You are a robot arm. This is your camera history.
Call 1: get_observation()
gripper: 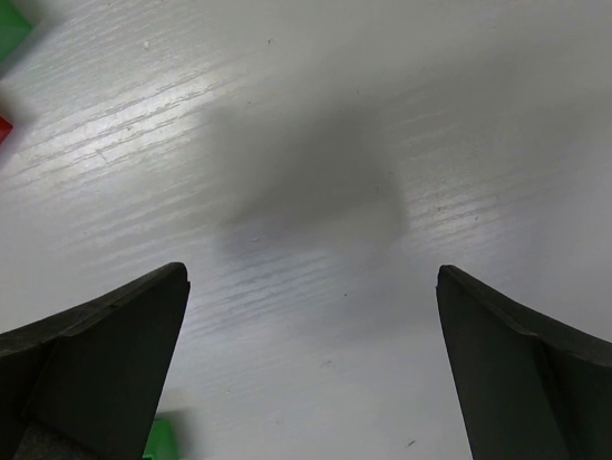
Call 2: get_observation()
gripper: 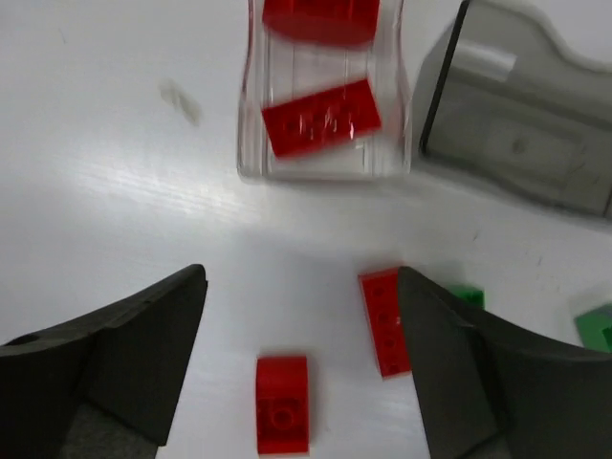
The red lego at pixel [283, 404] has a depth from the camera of 0.22 m.
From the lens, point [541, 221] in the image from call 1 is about 0.17 m away.
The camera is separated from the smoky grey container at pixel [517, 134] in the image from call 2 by 0.24 m.
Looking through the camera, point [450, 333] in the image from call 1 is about 0.13 m away.
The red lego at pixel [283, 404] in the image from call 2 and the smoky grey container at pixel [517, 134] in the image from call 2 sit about 0.22 m from each other.
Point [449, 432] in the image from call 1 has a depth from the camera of 0.21 m.
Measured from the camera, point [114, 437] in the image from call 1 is 0.10 m away.
